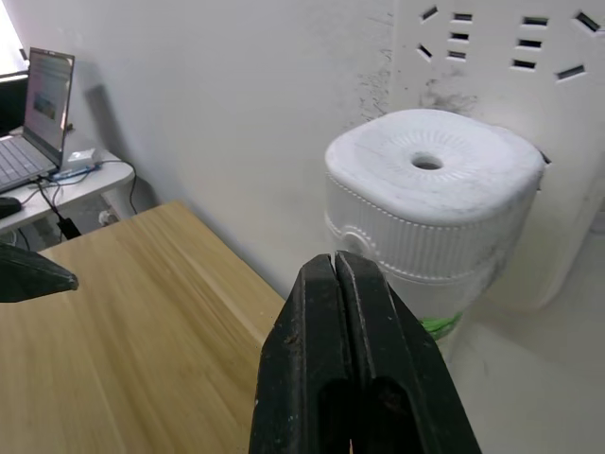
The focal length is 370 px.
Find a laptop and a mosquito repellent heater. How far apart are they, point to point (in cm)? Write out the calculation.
Laptop: pixel (33, 117), depth ≈ 89.9 cm
Mosquito repellent heater: pixel (430, 194), depth ≈ 10.0 cm
Gap in the image plane ≈ 74.1 cm
Depth gap = 89.9 - 10.0 = 79.9 cm
Straight-line distance = √(gap in the image plane² + depth gap²) = √(74.1² + 79.9²) = 109.0 cm
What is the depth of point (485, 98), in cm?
13.2
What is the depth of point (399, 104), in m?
0.163
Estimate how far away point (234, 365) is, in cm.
37.7
